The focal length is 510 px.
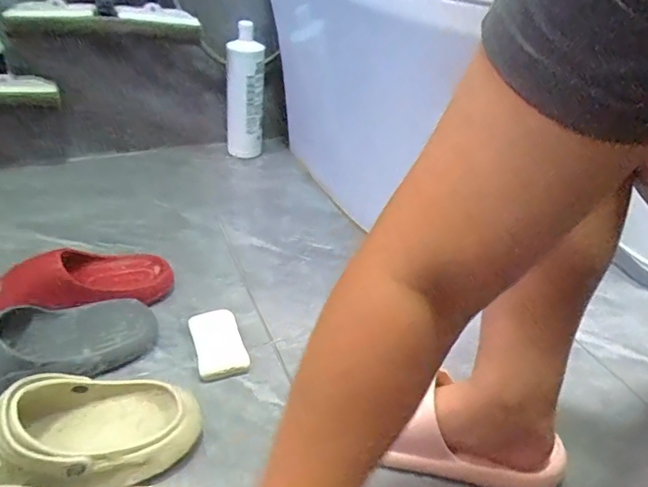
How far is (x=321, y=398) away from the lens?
0.317 metres

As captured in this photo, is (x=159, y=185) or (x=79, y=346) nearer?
(x=79, y=346)

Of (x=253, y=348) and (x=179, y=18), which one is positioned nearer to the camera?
(x=253, y=348)

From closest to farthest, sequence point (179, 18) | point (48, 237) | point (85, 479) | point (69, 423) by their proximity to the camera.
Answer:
point (85, 479), point (69, 423), point (48, 237), point (179, 18)

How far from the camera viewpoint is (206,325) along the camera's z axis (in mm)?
669

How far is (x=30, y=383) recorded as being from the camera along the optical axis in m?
0.477

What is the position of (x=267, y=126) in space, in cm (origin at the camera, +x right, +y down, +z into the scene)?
(-12.6, -25.8, 113.0)

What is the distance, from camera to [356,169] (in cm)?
139.4

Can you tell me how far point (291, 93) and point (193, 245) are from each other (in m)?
0.478

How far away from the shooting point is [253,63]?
1.045 meters

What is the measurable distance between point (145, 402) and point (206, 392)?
77 mm

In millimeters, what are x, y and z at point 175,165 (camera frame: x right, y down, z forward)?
(-306, -161, 1060)

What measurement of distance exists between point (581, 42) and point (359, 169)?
3.865ft

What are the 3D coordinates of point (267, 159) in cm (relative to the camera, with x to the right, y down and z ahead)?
(-12.6, -18.8, 114.9)

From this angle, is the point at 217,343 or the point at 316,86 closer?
the point at 217,343

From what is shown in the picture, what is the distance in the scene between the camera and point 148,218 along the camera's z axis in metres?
0.999

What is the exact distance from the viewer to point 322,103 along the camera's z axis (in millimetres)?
1230

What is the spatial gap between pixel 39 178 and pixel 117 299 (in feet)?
1.506

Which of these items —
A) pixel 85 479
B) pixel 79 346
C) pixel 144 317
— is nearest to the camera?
pixel 85 479

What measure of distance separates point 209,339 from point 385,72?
2.992 feet

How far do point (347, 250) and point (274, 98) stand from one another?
42.8 centimetres

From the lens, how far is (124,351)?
0.608 meters

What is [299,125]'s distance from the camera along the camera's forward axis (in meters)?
1.196
